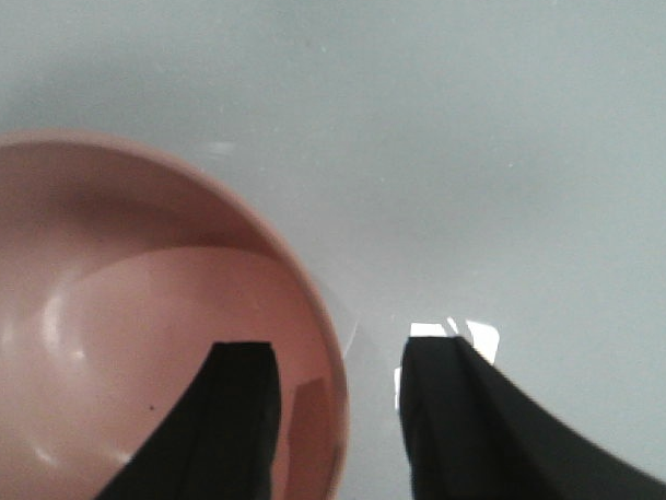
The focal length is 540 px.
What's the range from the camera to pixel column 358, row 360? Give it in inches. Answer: That's 7.4 inches.
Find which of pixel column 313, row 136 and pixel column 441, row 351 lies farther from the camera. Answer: My answer is pixel column 313, row 136.
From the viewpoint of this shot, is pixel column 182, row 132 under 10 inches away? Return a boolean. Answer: True
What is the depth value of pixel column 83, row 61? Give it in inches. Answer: About 7.0 inches from the camera.
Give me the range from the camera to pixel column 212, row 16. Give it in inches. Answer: 6.7 inches.
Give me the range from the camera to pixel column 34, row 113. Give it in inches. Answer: 7.1 inches or so.
